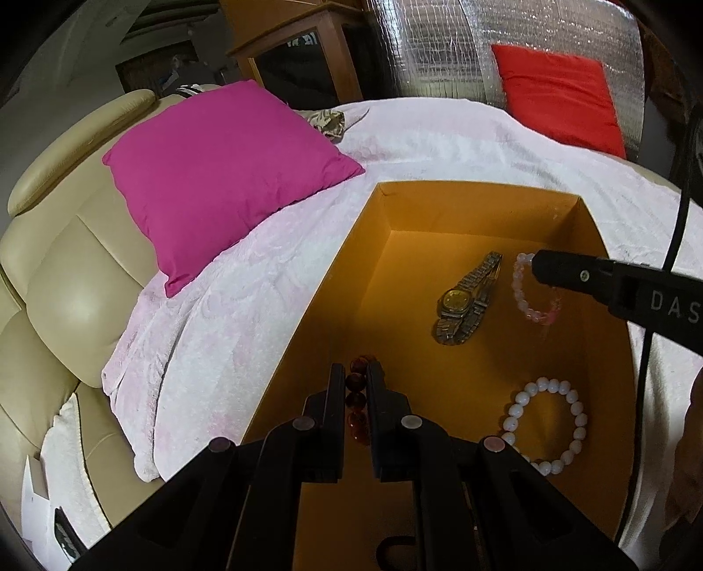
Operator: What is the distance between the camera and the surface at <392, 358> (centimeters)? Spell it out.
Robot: nineteen centimetres
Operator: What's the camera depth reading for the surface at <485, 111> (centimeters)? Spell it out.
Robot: forty-three centimetres
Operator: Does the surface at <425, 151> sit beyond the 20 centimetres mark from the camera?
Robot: yes
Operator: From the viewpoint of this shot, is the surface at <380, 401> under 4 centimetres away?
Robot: no
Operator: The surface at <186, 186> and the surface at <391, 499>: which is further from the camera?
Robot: the surface at <186, 186>
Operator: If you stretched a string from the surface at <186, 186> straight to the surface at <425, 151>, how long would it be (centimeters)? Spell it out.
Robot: forty-three centimetres
